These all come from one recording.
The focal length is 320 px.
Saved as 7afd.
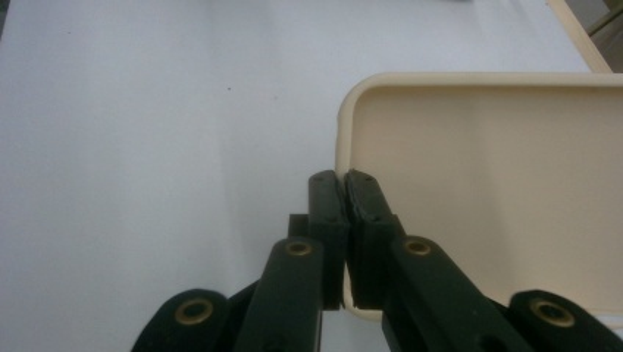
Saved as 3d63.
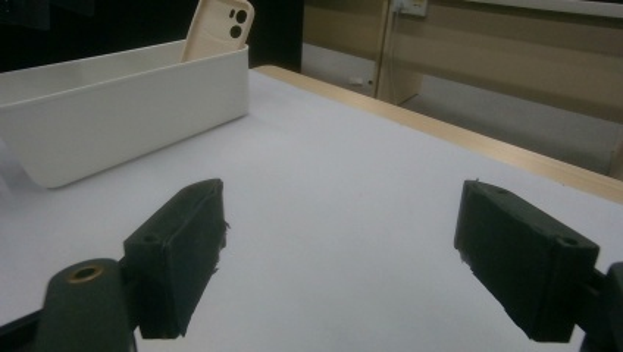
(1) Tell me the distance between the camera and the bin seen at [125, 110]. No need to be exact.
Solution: 328 mm
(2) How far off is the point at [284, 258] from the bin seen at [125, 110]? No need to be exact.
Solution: 228 mm
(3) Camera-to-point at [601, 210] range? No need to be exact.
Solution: 305 mm
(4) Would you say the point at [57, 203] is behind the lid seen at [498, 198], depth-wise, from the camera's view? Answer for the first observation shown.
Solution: yes
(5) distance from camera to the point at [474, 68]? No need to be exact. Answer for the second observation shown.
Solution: 1493 mm
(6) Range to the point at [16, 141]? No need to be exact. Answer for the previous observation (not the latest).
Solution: 149 mm
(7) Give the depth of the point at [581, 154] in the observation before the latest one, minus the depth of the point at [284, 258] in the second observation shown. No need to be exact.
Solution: -152 mm
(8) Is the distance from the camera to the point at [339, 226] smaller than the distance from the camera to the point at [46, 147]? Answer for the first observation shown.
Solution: yes
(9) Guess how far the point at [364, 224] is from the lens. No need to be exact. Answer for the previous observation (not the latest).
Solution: 74 mm
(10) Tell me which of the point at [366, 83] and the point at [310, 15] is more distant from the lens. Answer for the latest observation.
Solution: the point at [366, 83]
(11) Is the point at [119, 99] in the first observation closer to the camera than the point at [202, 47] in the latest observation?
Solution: yes
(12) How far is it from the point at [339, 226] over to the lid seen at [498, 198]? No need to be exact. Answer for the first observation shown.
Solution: 67 mm
